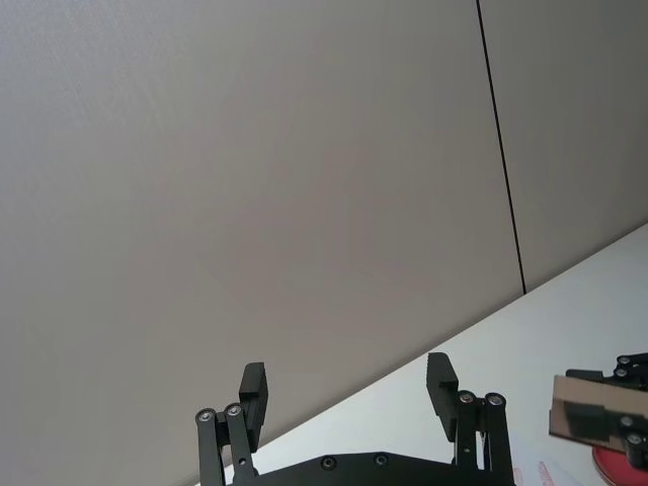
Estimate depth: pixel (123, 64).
30.4 cm or so.
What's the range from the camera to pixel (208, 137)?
About 33.7 cm from the camera.
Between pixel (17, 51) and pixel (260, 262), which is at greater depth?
I'd go with pixel (260, 262).
